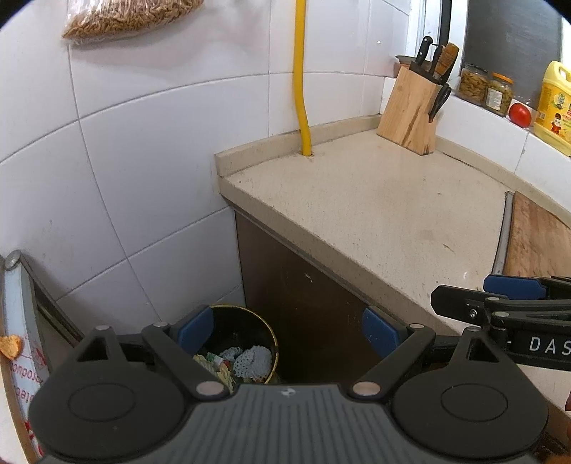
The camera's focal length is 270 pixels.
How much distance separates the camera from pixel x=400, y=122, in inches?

That's 23.4 in.

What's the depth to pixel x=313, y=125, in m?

The camera is 0.561 m from pixel x=313, y=125.

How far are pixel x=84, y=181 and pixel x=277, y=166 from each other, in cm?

~33.6 cm

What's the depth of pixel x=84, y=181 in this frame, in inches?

The depth is 11.1 in.

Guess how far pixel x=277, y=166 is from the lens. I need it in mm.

Maybe 482 mm.

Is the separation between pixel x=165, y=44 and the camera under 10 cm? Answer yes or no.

no

